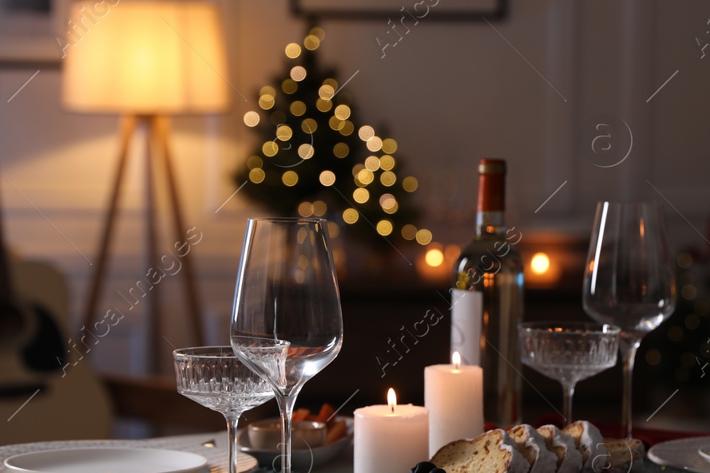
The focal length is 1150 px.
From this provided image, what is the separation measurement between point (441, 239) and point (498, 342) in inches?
107

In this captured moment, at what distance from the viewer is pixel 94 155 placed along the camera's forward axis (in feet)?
14.6

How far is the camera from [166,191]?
4.48 m

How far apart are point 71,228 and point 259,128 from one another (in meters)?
0.81

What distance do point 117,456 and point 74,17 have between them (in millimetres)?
2734

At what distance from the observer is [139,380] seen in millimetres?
3371

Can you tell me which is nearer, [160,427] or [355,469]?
[355,469]

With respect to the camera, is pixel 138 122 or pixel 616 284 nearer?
pixel 616 284

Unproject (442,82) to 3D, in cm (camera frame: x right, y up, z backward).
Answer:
(34, 59, -442)

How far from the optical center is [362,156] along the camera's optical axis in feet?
14.1

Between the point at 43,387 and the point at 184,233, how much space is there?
90 centimetres

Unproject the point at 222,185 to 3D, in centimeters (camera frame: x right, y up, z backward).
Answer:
(-50, 19, -443)

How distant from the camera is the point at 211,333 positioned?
14.5 feet

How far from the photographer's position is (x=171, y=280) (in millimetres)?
4421

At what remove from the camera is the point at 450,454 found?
1335 millimetres

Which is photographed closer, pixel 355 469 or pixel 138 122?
pixel 355 469

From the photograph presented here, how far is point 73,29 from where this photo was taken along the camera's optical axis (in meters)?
4.03

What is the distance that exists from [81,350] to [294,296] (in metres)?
3.04

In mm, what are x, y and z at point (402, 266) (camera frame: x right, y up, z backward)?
(172, -109, -4132)

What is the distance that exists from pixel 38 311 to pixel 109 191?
1.01m

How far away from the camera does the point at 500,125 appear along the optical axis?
4426mm
